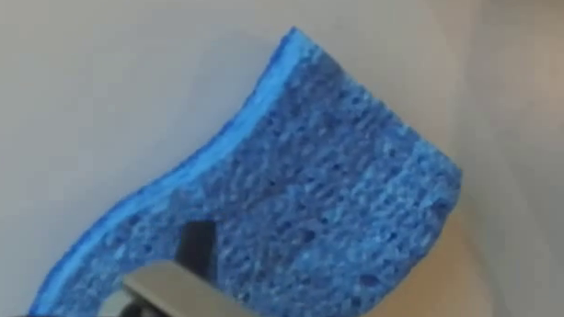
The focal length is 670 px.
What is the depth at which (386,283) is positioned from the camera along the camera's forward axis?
182 millimetres

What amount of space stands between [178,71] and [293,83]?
34 mm

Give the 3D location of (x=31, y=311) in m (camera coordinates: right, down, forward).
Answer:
(-0.063, 0.039, 0.170)

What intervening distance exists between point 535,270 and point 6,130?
0.532ft

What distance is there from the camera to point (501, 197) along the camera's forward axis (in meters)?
0.208

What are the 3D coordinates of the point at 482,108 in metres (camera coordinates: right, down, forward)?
(0.060, -0.015, 0.203)

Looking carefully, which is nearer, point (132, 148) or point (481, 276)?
point (132, 148)

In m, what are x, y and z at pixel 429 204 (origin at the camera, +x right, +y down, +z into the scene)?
(0.039, 0.012, 0.182)

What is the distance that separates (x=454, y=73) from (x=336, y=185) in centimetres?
5.3

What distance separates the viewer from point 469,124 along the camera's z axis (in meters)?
0.203

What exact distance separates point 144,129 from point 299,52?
0.047 metres

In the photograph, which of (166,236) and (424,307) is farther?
(424,307)

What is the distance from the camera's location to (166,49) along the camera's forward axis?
0.179 m

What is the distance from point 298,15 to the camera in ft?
0.613

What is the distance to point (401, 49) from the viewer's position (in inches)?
7.68

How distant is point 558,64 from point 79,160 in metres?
0.144

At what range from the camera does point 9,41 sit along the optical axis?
0.557 feet

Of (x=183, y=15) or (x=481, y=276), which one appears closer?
(x=183, y=15)

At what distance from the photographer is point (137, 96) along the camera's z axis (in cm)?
17.9

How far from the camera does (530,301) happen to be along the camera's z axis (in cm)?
21.5
